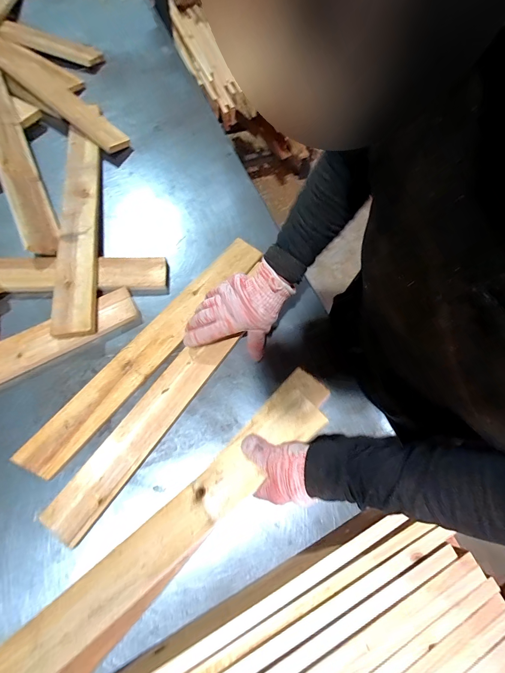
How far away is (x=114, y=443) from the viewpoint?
412 mm

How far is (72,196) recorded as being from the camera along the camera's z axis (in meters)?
0.557

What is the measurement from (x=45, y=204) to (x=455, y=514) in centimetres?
75.4

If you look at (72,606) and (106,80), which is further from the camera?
(106,80)

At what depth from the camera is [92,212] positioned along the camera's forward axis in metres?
0.555

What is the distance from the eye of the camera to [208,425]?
44.1cm

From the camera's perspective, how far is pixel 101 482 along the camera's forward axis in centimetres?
39.0

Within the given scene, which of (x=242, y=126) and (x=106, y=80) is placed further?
(x=242, y=126)

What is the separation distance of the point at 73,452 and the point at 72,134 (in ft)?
2.126

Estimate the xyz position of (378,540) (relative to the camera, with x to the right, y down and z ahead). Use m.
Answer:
(0.146, 0.236, 0.345)

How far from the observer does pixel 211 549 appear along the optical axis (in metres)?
0.384

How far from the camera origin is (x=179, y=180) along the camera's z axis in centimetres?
62.6

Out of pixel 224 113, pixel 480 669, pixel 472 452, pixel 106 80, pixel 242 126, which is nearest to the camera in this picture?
pixel 472 452

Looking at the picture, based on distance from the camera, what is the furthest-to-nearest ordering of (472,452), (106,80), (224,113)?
(224,113), (106,80), (472,452)

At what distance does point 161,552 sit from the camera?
0.336m

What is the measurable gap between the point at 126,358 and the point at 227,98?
1.045m

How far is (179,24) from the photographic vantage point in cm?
102.0

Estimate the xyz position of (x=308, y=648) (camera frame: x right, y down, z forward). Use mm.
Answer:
(57, 319, 305)

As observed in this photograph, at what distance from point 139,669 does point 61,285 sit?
1.647ft

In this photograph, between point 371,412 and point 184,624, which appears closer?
point 184,624

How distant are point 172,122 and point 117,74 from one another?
0.793ft

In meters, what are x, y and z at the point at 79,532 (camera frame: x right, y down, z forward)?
(-0.213, 0.242, 0.367)

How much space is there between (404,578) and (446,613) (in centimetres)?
5.1
